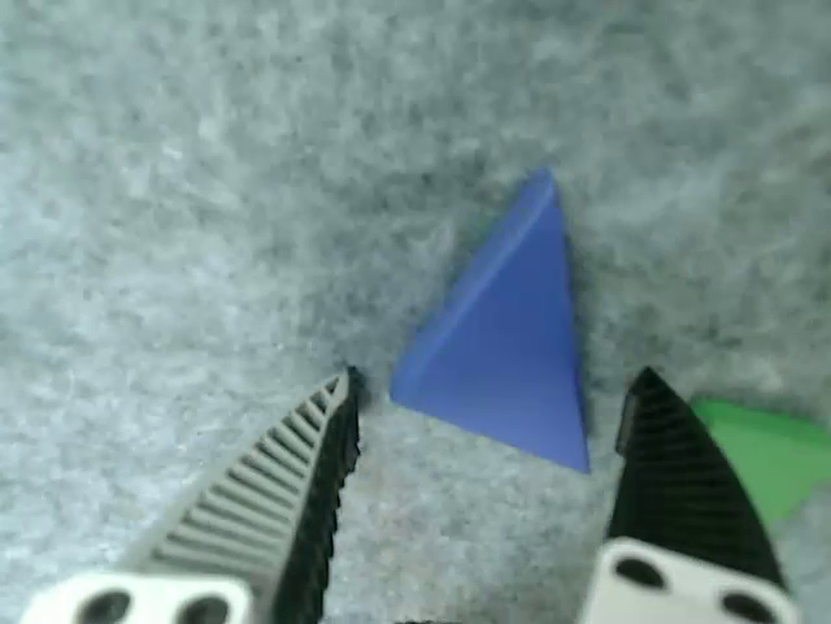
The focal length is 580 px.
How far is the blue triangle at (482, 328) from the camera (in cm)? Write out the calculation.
Physical span ~ 3.0 cm
Endpoints: (417, 335), (571, 319)
Apparent span = sqrt((571 - 417)**2 + (335 - 319)**2) = 155 px
Distance from the camera = focal length * physical span / apparent span = 580 * 3.0 / 155 = 11.2 cm
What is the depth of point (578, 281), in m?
0.112
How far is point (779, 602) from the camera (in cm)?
7.0
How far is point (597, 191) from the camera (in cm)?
10.3
